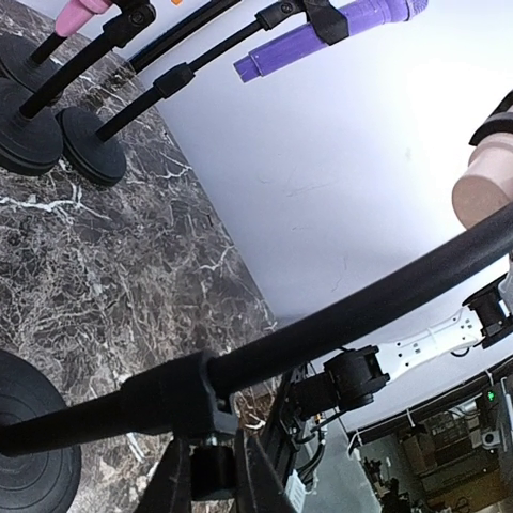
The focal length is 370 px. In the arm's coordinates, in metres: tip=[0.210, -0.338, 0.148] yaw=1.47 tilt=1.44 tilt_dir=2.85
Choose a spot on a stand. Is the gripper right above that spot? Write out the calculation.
Stand: at (11, 123)
Going straight down, the gripper lands at: (11, 486)
Error right in the picture ≈ -0.121 m
Error up in the picture ≈ 0.242 m
Picture right, in the arm's axes = (cos(yaw), sin(yaw)) = (cos(1.47), sin(1.47)) = (0.101, 0.995)
Picture up, in the arm's axes = (-sin(yaw), cos(yaw)) = (-0.995, 0.101)
Move = error right * picture right + error up * picture up = -0.121 * (0.101, 0.995) + 0.242 * (-0.995, 0.101) = (-0.253, -0.096) m
New position = tip + move = (0.210, -0.338) + (-0.253, -0.096) = (-0.043, -0.434) m
Distance to move = sqrt((-0.253)^2 + (-0.096)^2) = 0.271 m
Lined up (within 0.02 m)? 0.271 >= 0.02, so no
